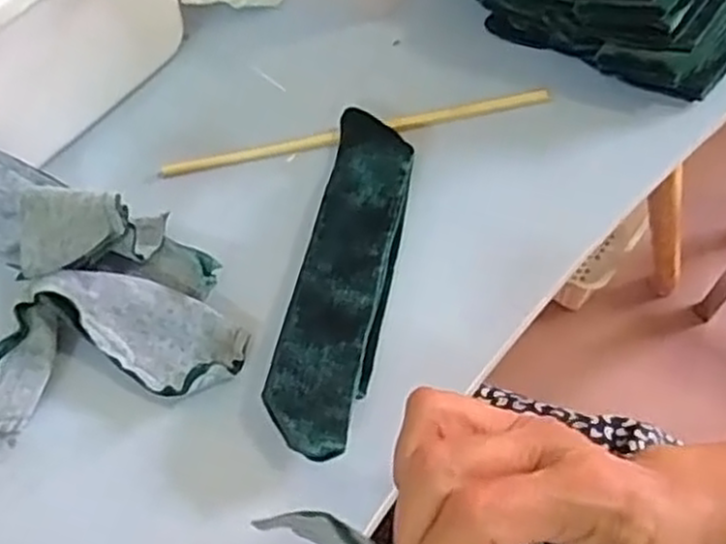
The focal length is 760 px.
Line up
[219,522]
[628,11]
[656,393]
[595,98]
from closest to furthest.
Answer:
[219,522]
[628,11]
[595,98]
[656,393]

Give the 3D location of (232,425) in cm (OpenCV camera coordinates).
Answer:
(-6.3, 7.4, 36.3)

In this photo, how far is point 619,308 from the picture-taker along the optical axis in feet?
3.578

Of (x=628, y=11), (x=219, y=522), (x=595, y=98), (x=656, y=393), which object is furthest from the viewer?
(x=656, y=393)

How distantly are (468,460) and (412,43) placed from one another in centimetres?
30.0

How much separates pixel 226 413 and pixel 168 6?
0.256 meters

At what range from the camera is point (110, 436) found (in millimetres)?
363

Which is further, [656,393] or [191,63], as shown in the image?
[656,393]

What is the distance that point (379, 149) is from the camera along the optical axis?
41.4 cm

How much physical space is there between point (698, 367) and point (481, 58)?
0.796m

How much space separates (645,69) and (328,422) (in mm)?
263

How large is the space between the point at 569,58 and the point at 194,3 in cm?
23.4

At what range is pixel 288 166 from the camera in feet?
1.439

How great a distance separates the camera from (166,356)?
1.233 ft

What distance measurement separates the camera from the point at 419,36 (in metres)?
0.469

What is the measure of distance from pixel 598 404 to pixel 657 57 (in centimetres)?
75.1

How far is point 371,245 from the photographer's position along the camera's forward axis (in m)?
0.388

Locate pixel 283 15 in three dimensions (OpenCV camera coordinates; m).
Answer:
(-0.052, -0.168, 0.493)

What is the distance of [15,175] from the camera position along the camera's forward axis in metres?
0.404

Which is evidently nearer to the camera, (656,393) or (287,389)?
(287,389)

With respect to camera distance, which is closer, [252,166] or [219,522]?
[219,522]

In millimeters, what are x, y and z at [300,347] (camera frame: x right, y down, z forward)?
(-29, 35, 356)

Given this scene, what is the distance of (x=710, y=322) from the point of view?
1.084 meters
